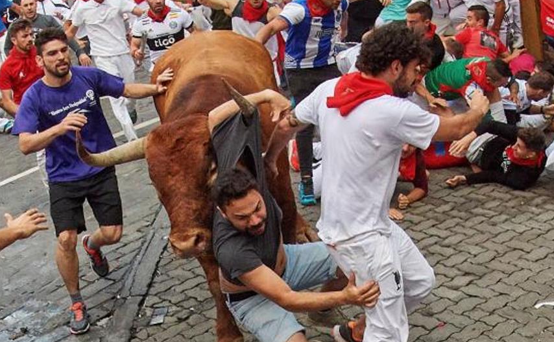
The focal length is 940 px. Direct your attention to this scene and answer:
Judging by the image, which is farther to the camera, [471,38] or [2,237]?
[471,38]

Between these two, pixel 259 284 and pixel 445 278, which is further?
pixel 445 278

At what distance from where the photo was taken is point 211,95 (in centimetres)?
696

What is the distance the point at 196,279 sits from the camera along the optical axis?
8.20 meters

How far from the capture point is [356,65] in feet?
17.8

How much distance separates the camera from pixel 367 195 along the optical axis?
17.6 feet

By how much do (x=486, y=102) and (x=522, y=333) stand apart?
73.2 inches

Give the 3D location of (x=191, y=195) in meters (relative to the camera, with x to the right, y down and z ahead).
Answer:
(-0.55, 0.16, 6.11)

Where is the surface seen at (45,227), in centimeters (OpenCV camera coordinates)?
(-137, 33, 557)

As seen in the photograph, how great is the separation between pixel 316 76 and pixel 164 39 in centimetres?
285

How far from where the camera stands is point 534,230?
26.2 ft

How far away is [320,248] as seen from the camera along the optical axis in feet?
20.8

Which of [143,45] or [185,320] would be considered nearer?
[185,320]

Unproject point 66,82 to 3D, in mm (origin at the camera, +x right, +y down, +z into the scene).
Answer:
(-1715, -724, 7679)

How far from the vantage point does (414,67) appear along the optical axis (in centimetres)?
532

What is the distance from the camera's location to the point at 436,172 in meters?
9.66

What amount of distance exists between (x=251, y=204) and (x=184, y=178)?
33.0 inches

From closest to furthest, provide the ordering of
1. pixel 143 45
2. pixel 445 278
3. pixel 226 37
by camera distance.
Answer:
pixel 445 278
pixel 226 37
pixel 143 45

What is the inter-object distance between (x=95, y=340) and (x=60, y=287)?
1.30 m

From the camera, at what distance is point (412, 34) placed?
526cm

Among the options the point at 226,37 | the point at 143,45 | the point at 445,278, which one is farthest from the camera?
the point at 143,45

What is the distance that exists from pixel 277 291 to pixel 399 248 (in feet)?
2.59

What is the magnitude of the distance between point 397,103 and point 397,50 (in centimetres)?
30
